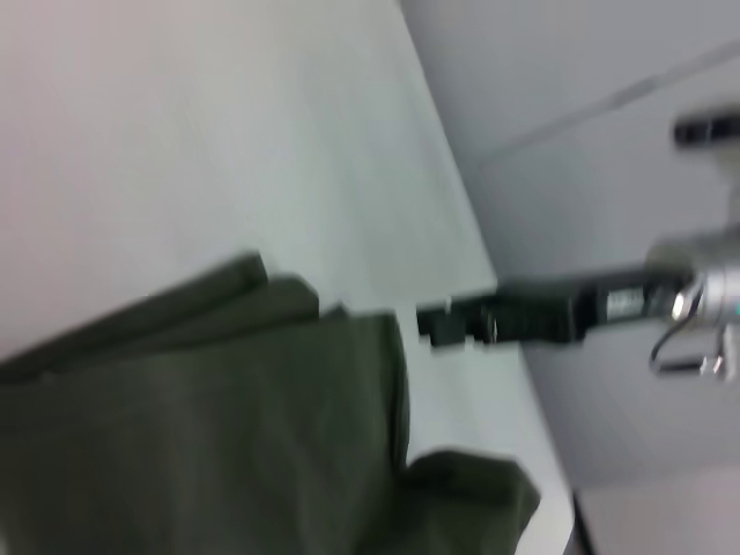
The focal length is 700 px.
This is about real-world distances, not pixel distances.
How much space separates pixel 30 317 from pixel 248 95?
0.241 metres

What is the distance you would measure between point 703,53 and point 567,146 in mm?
147

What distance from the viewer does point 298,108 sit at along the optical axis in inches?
20.73

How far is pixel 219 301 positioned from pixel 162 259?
0.131ft

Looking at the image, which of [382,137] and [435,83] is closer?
[382,137]

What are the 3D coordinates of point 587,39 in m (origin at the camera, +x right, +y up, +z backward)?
(0.224, 0.241, -0.706)

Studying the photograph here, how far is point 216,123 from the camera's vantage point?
433 millimetres

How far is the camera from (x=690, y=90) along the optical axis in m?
0.678

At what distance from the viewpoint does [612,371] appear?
0.759 meters

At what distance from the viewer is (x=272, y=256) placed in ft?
1.443

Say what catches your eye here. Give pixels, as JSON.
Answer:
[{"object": "shirt", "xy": [209, 429]}]

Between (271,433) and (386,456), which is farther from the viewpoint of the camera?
(386,456)

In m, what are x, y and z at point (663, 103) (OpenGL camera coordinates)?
(0.292, 0.174, -0.691)

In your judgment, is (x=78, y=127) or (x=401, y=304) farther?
(x=401, y=304)

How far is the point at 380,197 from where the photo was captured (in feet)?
1.981

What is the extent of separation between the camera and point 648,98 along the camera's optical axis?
2.282ft

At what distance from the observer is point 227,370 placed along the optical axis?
1.180ft

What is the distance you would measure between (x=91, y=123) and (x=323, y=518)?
0.239 metres
